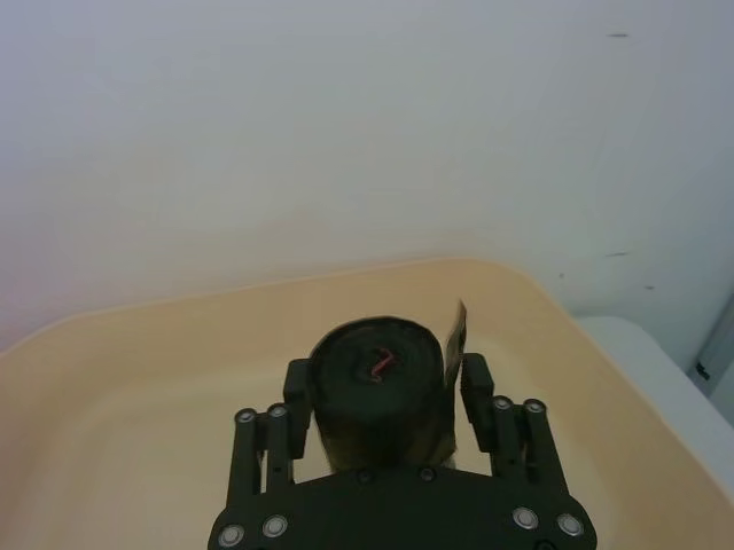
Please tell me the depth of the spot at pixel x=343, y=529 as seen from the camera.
Approx. 10.0 centimeters.
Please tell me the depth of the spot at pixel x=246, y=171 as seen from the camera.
Approx. 30.8 centimeters.
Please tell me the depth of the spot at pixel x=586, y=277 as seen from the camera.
Approx. 42.4 centimeters.
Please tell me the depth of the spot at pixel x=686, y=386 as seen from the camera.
Approx. 35.6 centimeters.
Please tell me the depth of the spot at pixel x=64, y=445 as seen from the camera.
Approx. 30.2 centimeters.
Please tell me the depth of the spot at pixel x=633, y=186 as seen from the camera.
Approx. 36.8 centimeters.
